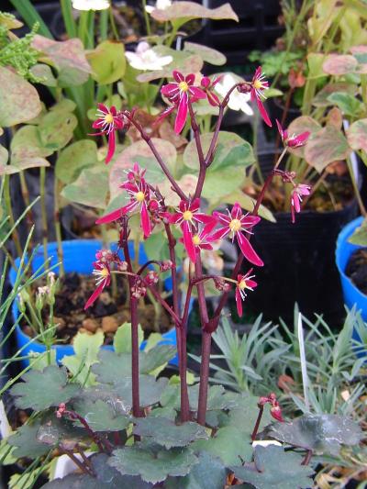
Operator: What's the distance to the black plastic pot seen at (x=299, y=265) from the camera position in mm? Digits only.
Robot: 718
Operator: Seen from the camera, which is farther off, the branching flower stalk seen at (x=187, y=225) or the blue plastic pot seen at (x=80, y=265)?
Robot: blue plastic pot
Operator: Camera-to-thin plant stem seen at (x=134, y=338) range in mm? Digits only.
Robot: 455
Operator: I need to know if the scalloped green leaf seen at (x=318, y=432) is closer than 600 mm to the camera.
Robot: Yes
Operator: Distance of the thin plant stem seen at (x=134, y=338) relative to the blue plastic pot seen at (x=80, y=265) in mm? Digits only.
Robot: 242
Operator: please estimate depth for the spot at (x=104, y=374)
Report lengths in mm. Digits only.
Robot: 488
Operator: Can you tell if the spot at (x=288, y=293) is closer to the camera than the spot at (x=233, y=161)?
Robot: No
